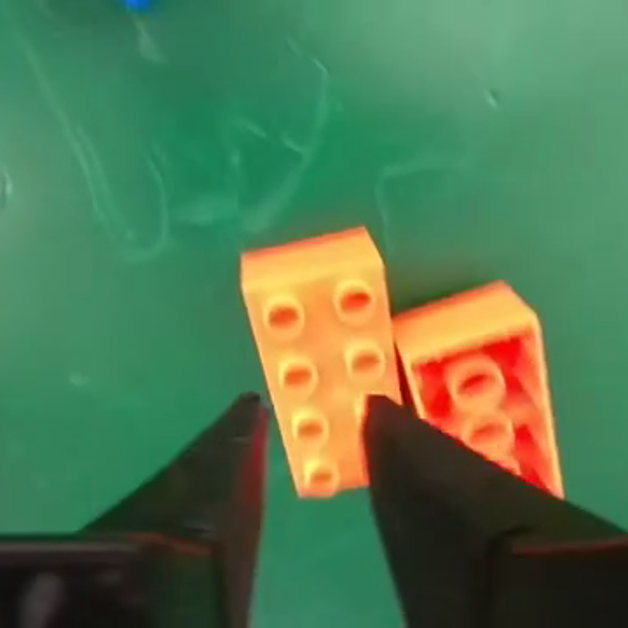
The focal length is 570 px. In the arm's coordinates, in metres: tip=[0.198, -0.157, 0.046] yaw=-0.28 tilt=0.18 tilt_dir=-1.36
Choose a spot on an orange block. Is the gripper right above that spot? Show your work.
Orange block: pixel (314, 356)
Going straight down, the gripper lands at: (303, 365)
Gap right in the picture ≈ 0.003 m
Gap up in the picture ≈ 0.001 m
Picture right, in the arm's axes = (cos(yaw), sin(yaw)) = (cos(-0.28), sin(-0.28)) = (0.961, -0.276)
Picture up, in the arm's axes = (-sin(yaw), cos(yaw)) = (0.276, 0.961)
Move = gap right · picture right + gap up · picture up = 0.003 · (0.961, -0.276) + 0.001 · (0.276, 0.961) = (0.003, 0.000) m
Target = tip + move = (0.198, -0.157) + (0.003, 0.000) = (0.201, -0.157) m
Length of the move = √(0.003² + 0.000²) = 0.003 m
Lined up (within 0.02 m)? 0.003 < 0.02, so yes
